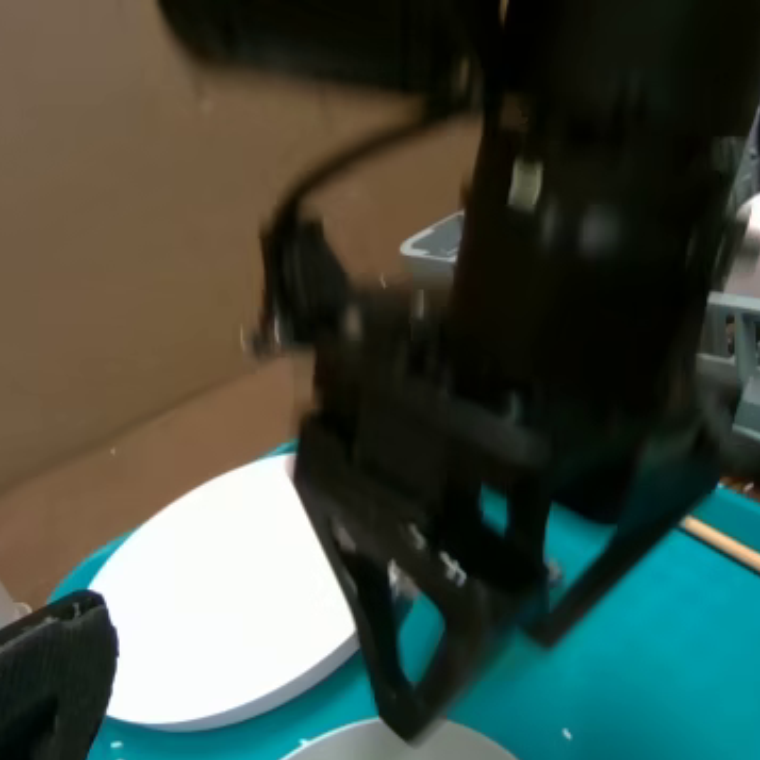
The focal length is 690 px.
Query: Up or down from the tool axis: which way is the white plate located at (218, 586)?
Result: In the gripper frame, the vertical direction toward the white plate located at (218, 586) is down.
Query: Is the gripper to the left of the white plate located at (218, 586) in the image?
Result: no
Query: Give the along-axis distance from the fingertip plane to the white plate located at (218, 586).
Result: The white plate located at (218, 586) is 213 millimeters ahead.
